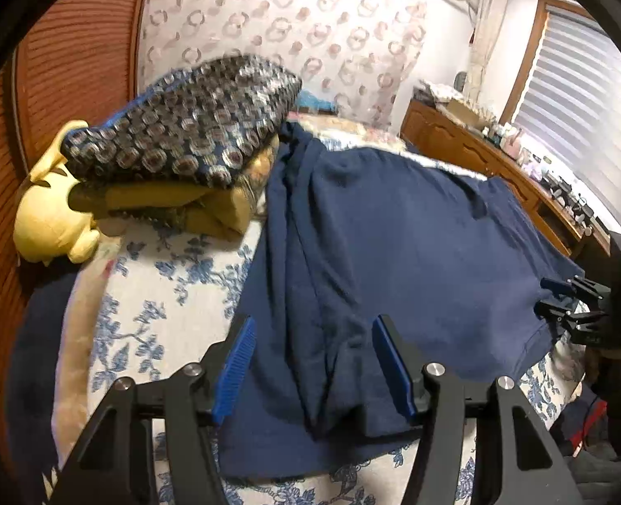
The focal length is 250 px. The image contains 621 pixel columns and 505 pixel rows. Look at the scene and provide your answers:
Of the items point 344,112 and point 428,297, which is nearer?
point 428,297

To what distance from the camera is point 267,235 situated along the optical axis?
18.6 cm

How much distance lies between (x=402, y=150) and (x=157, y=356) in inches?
58.11

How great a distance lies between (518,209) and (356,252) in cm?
36.7

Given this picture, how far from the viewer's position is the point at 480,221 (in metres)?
0.303

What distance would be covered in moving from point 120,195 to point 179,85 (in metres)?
0.196

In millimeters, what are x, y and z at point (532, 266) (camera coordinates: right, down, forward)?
(321, 21, 260)

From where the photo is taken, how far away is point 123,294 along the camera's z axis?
0.435ft

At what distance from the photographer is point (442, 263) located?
0.725 feet

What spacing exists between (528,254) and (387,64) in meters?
2.077

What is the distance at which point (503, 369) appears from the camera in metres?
0.134

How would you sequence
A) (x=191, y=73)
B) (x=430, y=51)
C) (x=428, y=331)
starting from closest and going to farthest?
(x=428, y=331) → (x=191, y=73) → (x=430, y=51)

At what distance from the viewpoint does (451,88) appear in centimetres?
163.3

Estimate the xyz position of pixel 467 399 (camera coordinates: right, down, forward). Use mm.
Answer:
(52, 49, 61)

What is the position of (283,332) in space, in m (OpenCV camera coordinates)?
(-0.016, 0.046, 0.141)

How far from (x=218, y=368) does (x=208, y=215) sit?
124 millimetres

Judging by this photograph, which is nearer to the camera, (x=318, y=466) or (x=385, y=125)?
(x=318, y=466)

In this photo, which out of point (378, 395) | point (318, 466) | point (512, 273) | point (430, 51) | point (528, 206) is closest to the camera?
point (318, 466)

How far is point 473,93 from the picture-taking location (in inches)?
58.98

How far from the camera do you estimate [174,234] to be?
0.178 meters

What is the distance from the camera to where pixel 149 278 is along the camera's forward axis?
0.483 feet

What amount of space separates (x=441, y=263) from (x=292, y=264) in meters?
0.146
